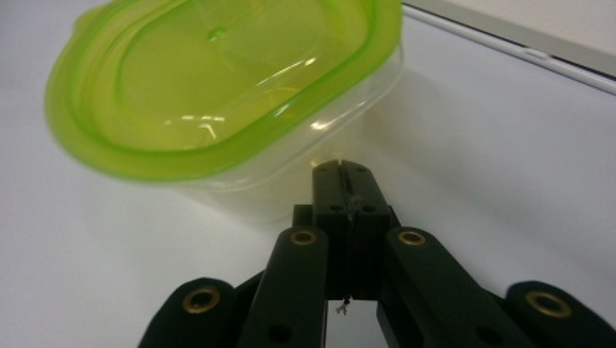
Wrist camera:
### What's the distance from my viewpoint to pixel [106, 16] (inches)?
8.1

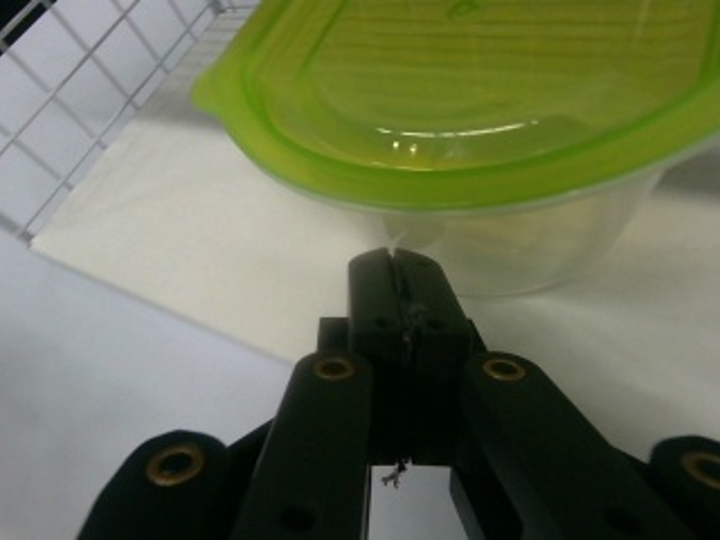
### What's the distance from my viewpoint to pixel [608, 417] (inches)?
4.3

